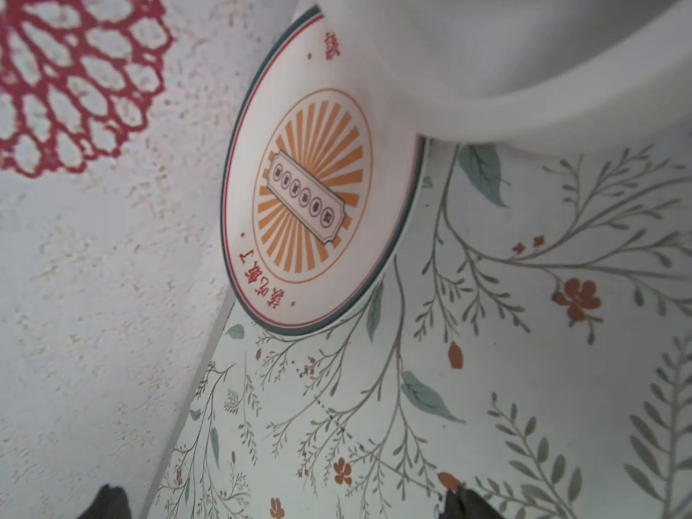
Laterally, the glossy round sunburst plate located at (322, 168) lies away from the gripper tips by 21 mm to the right.
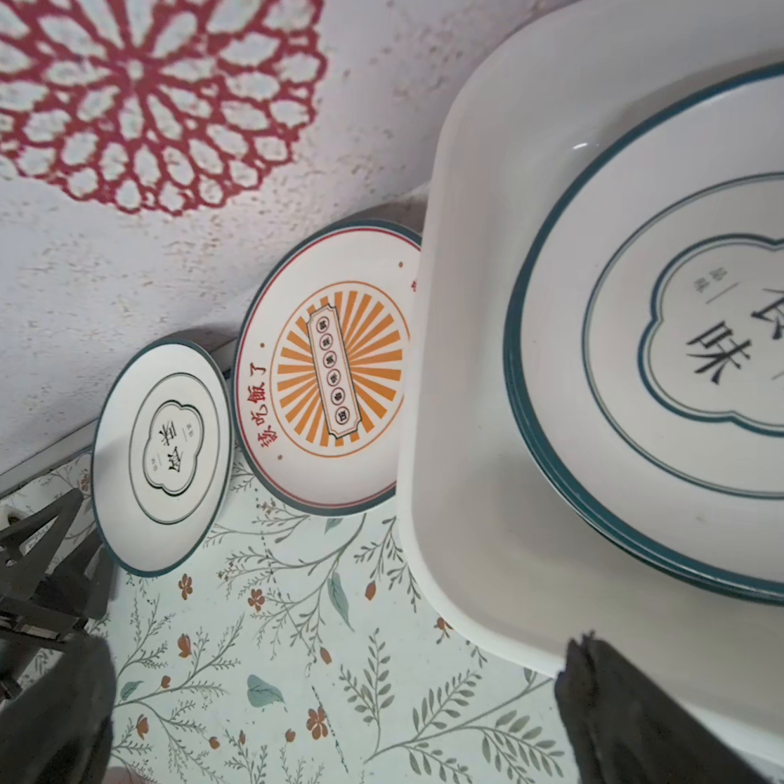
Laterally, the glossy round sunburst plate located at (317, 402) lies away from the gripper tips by 18 mm to the left.
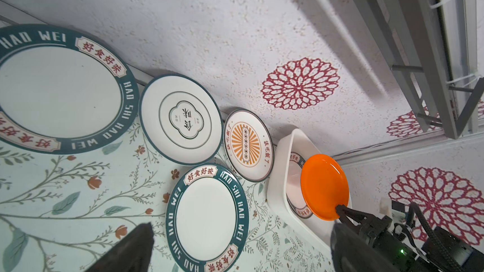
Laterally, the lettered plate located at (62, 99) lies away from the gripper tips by 251 mm to the left.
